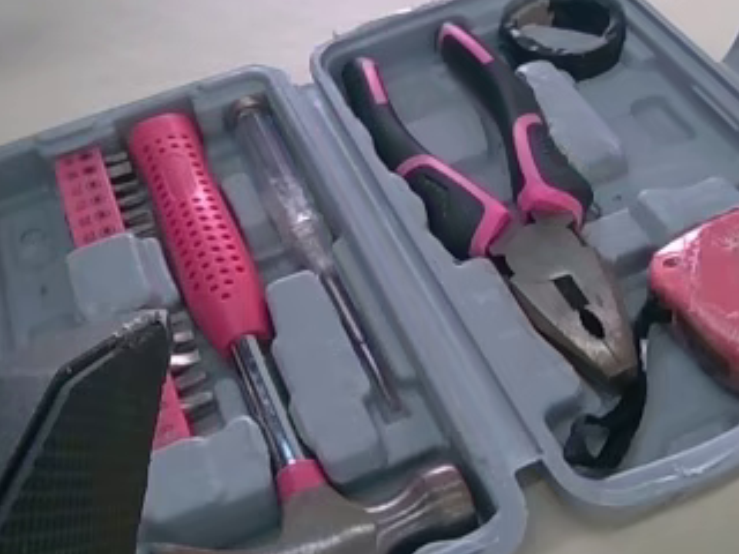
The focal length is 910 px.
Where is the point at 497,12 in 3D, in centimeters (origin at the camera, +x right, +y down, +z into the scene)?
(4.9, -10.0, 33.8)

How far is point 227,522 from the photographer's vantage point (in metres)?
0.222

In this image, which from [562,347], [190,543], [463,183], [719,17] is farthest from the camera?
[719,17]

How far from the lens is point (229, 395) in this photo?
0.249 m

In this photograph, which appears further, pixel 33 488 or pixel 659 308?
pixel 659 308

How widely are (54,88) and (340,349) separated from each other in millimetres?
187

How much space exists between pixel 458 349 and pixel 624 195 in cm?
8.1

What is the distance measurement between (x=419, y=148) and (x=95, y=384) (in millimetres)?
221

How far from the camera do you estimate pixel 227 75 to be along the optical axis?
0.319 m

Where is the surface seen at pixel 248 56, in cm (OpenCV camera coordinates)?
(-4.7, -8.9, 36.2)

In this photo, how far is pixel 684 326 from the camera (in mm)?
241

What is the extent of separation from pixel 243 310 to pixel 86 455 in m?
0.181

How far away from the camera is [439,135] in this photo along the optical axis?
0.307 metres

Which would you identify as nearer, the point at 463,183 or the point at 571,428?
the point at 571,428

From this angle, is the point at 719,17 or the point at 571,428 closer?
the point at 571,428

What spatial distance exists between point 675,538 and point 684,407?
3.3 centimetres

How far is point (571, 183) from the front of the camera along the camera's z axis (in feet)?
0.891

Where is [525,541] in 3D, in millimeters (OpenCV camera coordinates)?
(39, 65, 227)

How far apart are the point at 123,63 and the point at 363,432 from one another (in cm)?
21.0

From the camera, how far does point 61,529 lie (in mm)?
72

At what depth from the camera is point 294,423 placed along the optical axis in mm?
236

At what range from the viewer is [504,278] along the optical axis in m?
0.262

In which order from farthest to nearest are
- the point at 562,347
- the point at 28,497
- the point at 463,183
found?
the point at 463,183 → the point at 562,347 → the point at 28,497
